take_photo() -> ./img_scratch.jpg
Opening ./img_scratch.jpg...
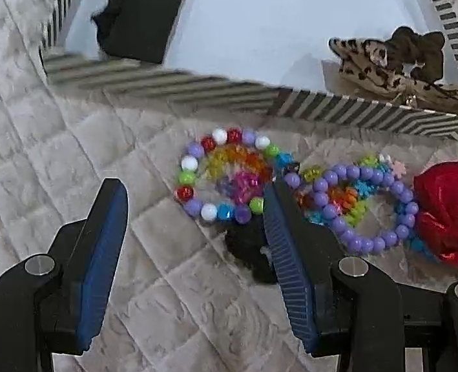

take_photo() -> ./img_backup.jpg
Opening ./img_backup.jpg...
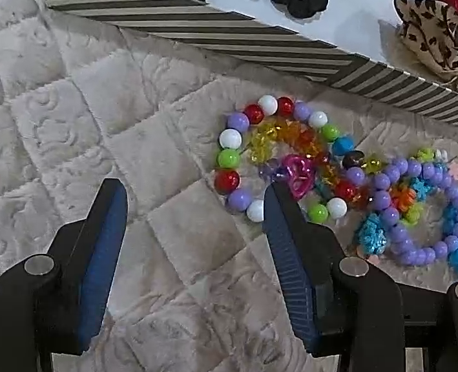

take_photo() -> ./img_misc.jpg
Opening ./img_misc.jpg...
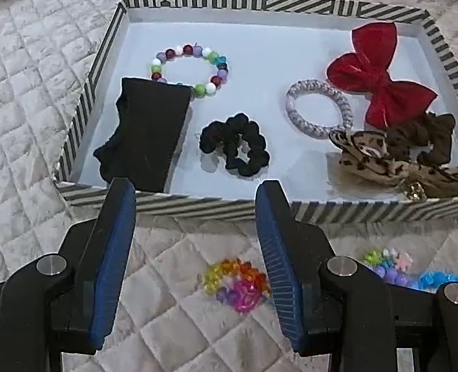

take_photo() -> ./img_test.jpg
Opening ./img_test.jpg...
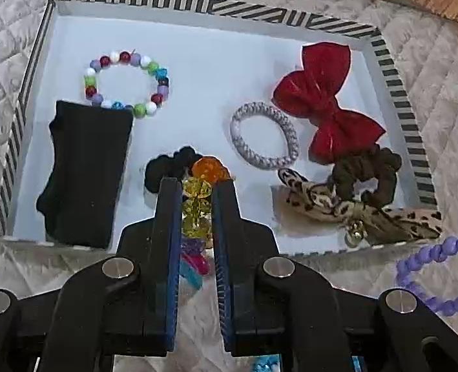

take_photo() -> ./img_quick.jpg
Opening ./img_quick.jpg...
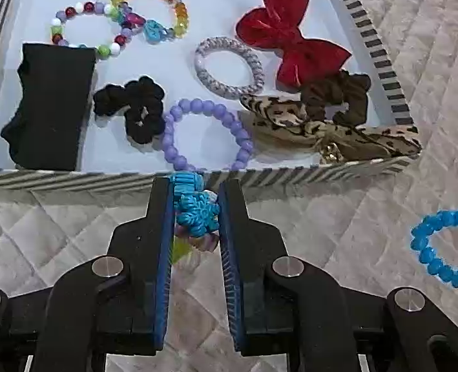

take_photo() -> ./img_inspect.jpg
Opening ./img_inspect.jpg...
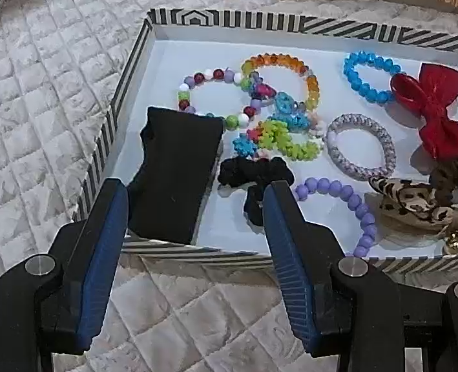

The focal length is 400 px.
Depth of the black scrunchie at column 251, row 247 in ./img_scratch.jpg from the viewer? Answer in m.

It's about 0.207 m away.

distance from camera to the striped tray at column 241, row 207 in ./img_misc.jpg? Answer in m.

Close to 0.251 m.

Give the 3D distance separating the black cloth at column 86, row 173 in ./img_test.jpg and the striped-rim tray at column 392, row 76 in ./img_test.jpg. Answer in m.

Best guess: 0.292 m.

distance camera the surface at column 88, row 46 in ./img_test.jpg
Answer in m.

The depth is 0.314 m.

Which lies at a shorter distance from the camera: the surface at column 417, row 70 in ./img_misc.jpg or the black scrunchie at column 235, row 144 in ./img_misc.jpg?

The black scrunchie at column 235, row 144 in ./img_misc.jpg, by the look of it.

